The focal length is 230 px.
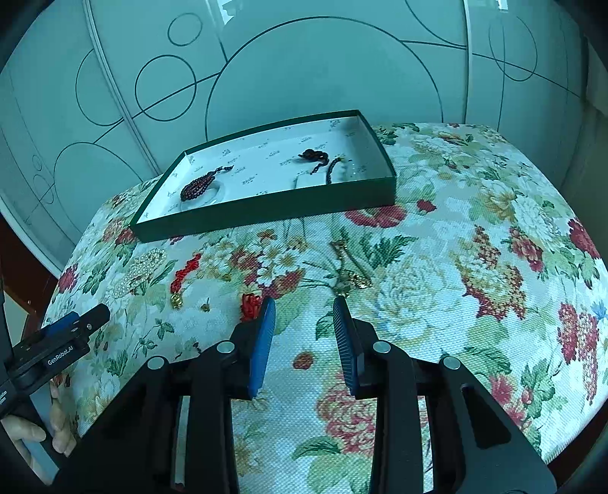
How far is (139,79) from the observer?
29.5cm

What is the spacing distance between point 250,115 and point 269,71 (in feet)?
0.317

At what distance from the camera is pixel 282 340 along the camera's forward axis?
0.524 ft

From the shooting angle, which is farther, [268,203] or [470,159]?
[470,159]

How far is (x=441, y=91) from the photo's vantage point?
0.335 metres

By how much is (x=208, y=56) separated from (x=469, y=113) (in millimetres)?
542

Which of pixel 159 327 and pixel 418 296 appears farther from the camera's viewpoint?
pixel 159 327

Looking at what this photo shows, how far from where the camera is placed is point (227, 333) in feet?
0.562

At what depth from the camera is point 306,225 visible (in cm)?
23.3

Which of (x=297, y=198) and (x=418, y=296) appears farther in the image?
(x=297, y=198)

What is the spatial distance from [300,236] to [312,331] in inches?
3.73

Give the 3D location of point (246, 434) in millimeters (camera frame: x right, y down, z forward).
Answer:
(-39, 127, 116)

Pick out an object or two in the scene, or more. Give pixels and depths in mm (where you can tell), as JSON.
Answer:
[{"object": "dark red bead bracelet", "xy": [201, 184]}, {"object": "gold charm", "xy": [176, 301], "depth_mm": 197}, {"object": "green tray", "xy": [266, 207], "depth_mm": 230}, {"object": "pearl necklace", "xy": [141, 266]}, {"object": "thin gold chain", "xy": [349, 273]}]

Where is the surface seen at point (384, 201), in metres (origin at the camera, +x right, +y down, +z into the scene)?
(0.080, -0.043, 0.221)

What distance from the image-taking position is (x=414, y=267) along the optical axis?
0.176 metres

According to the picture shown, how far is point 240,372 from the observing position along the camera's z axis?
69mm

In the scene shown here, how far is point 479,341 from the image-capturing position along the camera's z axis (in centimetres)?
12.2

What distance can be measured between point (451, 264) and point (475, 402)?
0.478ft
